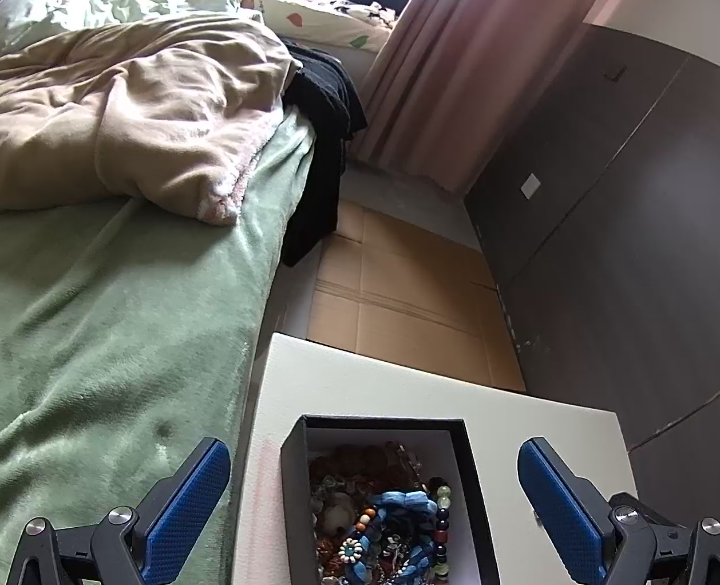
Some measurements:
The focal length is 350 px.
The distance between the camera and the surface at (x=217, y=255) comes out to 301mm.
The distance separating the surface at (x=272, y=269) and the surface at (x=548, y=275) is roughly 974mm.
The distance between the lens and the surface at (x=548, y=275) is 1029mm.
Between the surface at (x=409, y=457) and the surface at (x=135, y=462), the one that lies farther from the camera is the surface at (x=409, y=457).
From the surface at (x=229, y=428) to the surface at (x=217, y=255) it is 159mm.
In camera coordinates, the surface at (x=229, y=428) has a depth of 210mm.
